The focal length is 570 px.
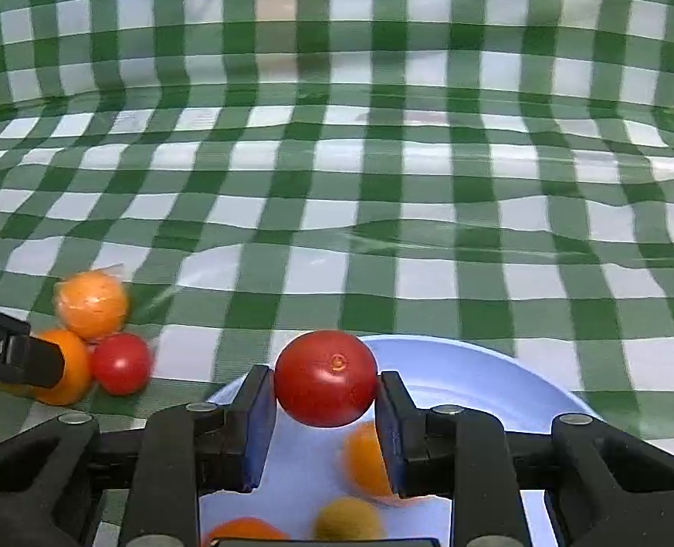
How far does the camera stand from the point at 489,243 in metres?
0.335

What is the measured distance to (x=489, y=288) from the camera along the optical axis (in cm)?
31.0

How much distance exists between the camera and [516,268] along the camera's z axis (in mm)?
320

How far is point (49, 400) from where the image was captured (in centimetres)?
26.0

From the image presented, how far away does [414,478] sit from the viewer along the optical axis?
3.78 inches

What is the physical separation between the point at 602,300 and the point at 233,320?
20.2 centimetres

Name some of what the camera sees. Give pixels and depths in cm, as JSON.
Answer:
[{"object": "pale blue plate", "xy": [486, 371], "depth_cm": 24.9}]

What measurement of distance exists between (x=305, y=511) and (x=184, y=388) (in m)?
0.091

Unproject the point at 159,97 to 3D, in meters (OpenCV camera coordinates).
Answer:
(-0.154, -0.152, 0.467)

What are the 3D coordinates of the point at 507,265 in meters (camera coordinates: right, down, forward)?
(0.098, -0.004, 0.321)

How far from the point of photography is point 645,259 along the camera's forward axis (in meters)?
0.320

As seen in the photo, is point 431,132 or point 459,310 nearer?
point 459,310

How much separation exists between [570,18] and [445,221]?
0.216 metres

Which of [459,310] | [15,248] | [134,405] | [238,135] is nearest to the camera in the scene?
[134,405]

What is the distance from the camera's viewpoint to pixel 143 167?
1.342 ft

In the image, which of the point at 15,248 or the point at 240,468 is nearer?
the point at 240,468

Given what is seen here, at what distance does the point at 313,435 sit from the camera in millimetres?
248

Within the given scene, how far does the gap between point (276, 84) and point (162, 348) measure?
263 millimetres
